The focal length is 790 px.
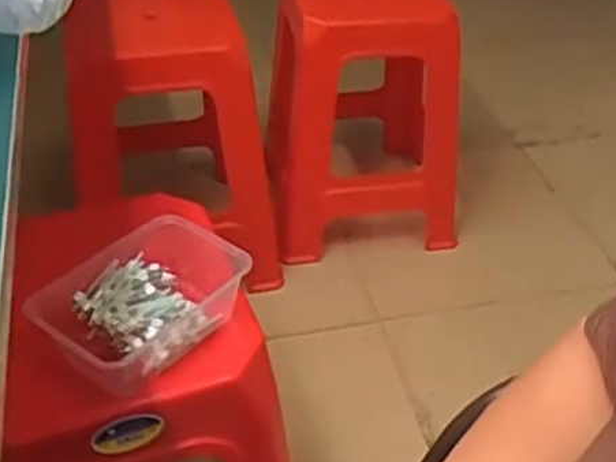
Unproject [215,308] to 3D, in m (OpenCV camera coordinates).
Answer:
(-0.082, 0.068, 0.702)

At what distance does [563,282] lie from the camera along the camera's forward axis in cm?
148.1

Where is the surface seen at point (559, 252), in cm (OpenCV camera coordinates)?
(49.2, 4.1, 151.9)

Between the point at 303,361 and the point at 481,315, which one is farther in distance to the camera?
the point at 481,315

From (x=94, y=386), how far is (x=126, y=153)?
3.182 feet

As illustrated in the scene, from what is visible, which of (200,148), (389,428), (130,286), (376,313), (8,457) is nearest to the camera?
(8,457)

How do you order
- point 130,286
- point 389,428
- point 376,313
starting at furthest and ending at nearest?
1. point 376,313
2. point 389,428
3. point 130,286

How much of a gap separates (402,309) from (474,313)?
0.444 ft

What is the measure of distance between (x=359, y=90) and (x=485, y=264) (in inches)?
16.23

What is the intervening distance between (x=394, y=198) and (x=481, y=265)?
22.3 centimetres

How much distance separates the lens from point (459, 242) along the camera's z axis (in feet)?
4.864

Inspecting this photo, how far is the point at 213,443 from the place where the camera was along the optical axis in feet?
2.303

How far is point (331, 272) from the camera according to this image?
141.0cm

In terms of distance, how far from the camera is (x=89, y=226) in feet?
2.980

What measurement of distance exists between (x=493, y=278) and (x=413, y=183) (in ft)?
0.803

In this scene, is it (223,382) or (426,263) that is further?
(426,263)

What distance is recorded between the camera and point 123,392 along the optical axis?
0.655m

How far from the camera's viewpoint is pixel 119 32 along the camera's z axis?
4.019 ft

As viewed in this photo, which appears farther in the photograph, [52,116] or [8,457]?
[52,116]

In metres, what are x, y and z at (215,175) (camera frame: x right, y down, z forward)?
(-0.188, -0.112, 1.618)

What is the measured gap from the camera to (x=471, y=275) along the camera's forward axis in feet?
4.761

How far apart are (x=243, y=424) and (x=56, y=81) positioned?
729 mm

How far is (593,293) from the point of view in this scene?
1466mm
